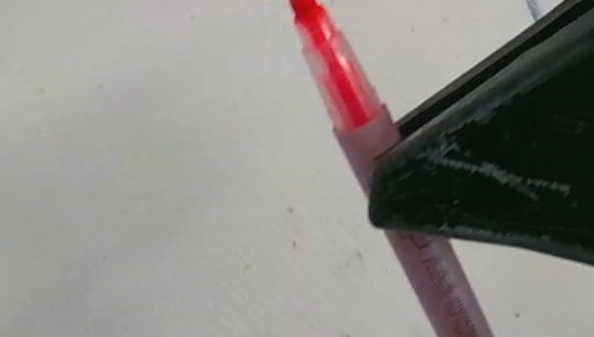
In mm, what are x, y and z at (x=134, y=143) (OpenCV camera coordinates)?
(-64, -9, 312)

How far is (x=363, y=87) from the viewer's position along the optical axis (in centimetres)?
13.5

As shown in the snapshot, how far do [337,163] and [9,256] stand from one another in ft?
0.521

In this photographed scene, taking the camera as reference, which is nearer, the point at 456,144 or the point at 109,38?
the point at 456,144

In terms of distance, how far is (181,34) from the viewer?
353 mm

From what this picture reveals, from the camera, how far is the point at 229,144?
13.25 inches

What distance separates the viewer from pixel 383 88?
1.353 ft

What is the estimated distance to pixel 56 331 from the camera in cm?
25.9

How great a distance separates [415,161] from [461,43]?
36.5 centimetres

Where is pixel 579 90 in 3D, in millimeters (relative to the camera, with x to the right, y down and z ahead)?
(46, -13, 117)

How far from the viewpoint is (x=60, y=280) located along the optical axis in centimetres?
26.9

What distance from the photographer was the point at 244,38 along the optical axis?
373 millimetres

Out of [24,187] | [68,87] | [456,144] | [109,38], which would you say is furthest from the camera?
[109,38]

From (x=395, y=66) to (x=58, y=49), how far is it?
18.6 centimetres

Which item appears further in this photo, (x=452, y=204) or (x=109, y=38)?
(x=109, y=38)

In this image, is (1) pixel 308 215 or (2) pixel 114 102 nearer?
(2) pixel 114 102

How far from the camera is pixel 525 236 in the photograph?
129mm

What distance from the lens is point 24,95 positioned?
29.7 cm

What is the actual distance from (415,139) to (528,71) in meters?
0.023

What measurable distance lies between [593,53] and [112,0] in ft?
0.862

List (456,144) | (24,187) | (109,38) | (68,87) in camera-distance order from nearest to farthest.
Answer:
1. (456,144)
2. (24,187)
3. (68,87)
4. (109,38)

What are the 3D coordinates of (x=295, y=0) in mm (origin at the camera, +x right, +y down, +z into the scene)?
(0, -28, 132)

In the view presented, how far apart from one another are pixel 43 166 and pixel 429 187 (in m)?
0.194
